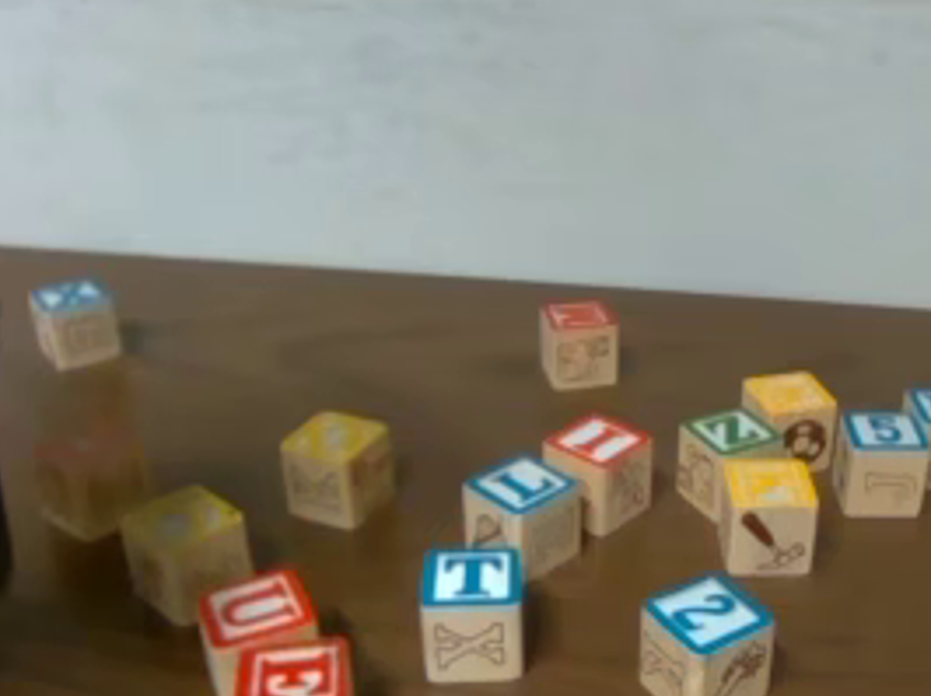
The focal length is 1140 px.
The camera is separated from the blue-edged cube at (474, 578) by 348 mm.
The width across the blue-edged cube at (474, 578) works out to 30 mm.
